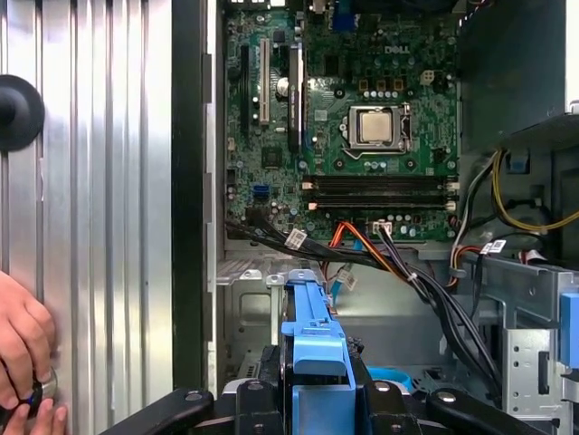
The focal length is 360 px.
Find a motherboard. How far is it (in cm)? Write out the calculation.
Pixel: (340, 115)
Opposite edges: (227, 125), (456, 125)
Span in pixels = 456 - 227 = 229 px
Real span ≈ 24.2 cm
Depth = focal length · real span / span in pixels = 360 · 24.2 / 229 = 38.0 cm
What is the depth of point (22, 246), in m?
0.40
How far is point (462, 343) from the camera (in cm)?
27.5
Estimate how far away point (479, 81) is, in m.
0.35
